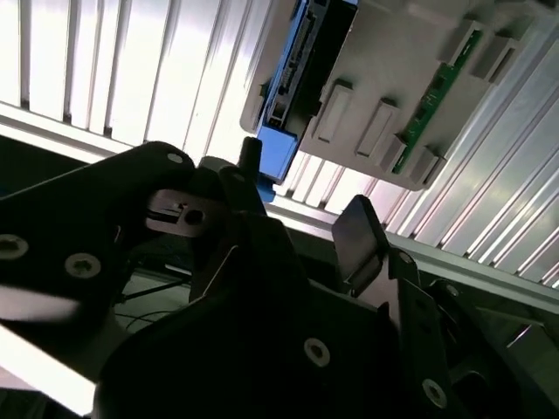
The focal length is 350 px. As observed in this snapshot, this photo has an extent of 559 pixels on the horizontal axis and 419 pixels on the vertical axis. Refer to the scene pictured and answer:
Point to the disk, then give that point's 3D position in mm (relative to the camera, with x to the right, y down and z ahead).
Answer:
[293, 87], at (7, -61, 176)

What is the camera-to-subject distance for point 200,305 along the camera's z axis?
0.072 m

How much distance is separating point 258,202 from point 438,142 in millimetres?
294

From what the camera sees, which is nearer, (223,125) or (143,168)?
(143,168)

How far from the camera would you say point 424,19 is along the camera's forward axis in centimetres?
29.0

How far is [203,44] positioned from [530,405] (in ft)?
1.058

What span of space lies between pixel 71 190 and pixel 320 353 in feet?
0.213

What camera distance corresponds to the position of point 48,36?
30.3 centimetres

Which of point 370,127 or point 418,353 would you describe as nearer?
point 418,353

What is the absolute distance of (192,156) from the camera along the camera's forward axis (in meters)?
0.363

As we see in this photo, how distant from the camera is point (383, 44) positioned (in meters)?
0.298

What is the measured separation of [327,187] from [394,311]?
296 mm

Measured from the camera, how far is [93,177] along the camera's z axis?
0.278ft

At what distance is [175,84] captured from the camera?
0.324 metres

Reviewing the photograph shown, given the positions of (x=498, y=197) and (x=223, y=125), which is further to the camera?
(x=498, y=197)

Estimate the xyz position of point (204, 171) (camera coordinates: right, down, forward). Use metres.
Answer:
(-0.025, -0.012, 0.115)

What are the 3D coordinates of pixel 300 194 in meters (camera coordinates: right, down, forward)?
(0.024, -0.015, 0.383)

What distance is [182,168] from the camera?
0.105 metres
